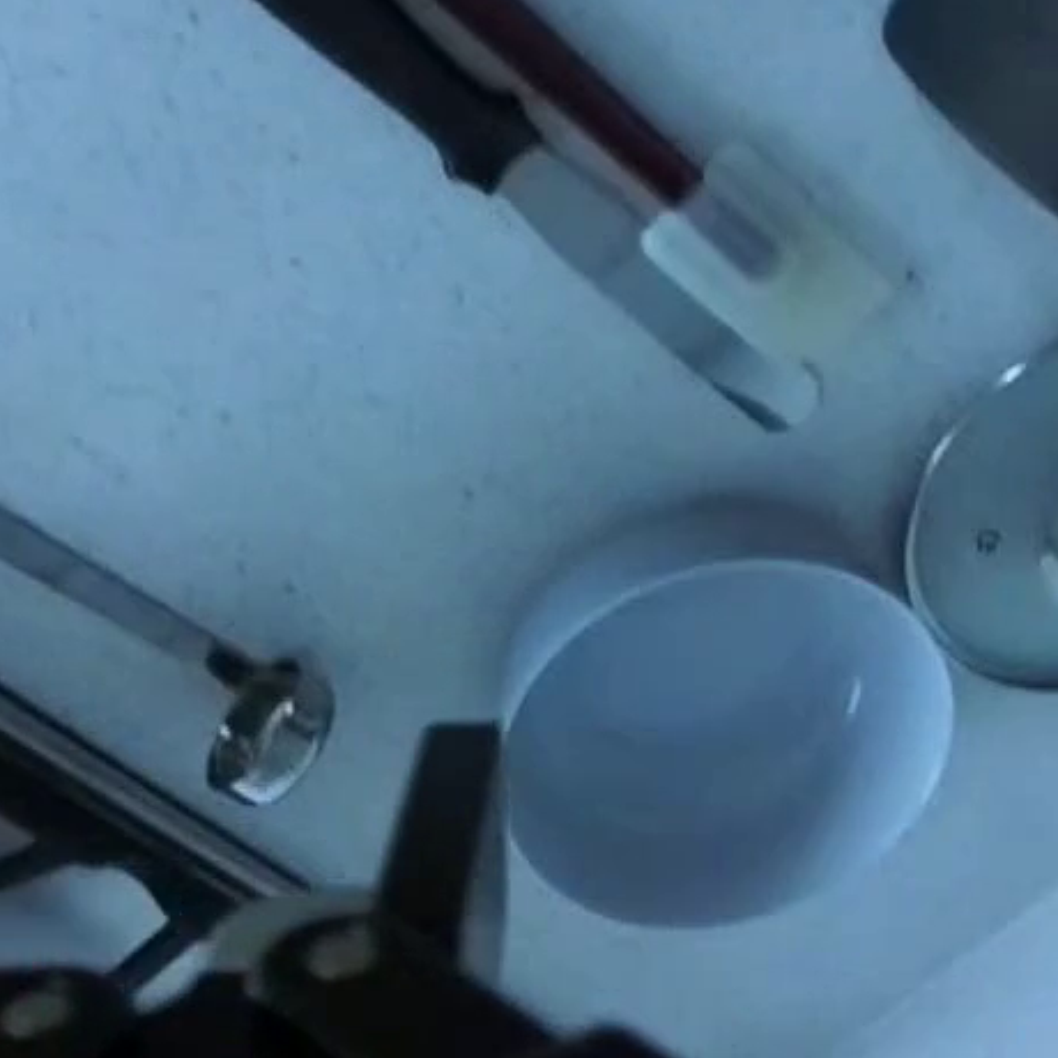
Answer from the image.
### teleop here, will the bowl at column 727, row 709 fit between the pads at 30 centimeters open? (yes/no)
Yes.

